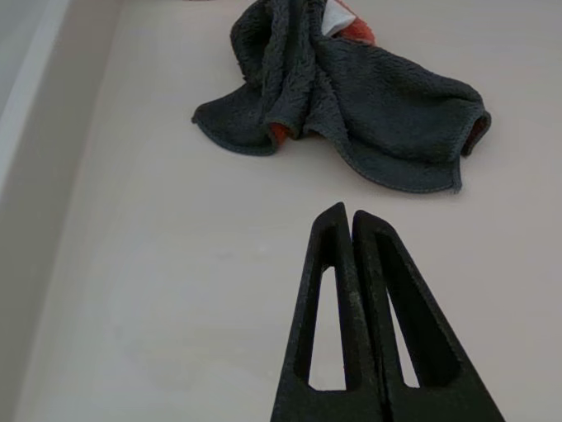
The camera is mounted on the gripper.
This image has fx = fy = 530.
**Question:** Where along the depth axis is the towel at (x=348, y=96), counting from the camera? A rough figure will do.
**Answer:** approximately 32 centimetres

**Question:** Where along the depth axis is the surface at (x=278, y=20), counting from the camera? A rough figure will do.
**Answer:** approximately 33 centimetres

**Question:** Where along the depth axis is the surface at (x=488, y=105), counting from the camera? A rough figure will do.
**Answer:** approximately 35 centimetres

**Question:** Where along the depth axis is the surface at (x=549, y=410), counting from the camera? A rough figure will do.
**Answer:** approximately 24 centimetres

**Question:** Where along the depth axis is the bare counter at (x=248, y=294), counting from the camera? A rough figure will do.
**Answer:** approximately 29 centimetres

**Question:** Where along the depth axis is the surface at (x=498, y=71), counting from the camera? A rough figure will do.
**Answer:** approximately 37 centimetres

